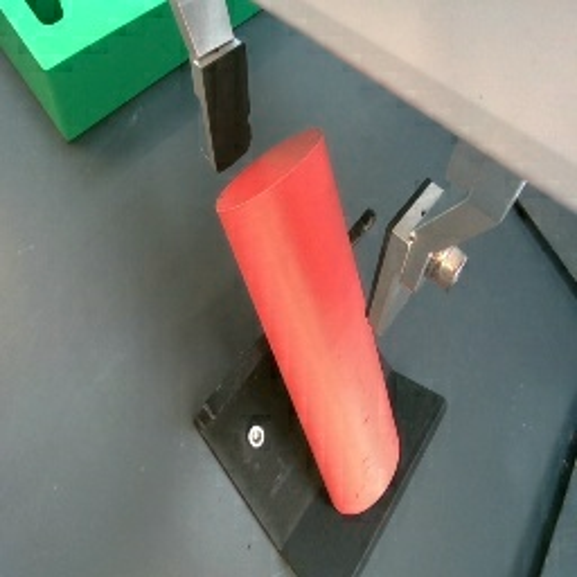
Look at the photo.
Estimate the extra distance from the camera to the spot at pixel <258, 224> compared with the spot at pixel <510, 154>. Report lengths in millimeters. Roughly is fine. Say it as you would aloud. Sixty-two millimetres.
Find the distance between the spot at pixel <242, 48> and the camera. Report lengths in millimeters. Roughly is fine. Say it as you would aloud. One hundred forty-two millimetres.
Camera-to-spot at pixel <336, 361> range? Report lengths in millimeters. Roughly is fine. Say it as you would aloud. One hundred sixty millimetres.
